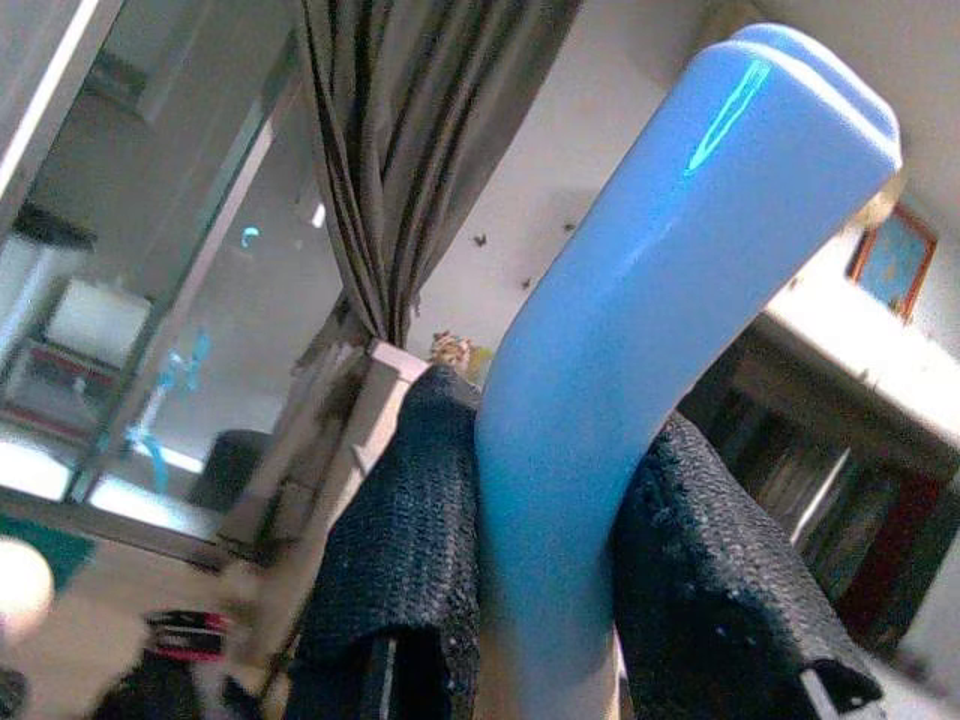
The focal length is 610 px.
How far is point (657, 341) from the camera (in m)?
0.067
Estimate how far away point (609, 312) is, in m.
0.066
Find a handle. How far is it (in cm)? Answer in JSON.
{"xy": [630, 345], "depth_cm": 6.7}
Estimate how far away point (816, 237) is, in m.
0.069
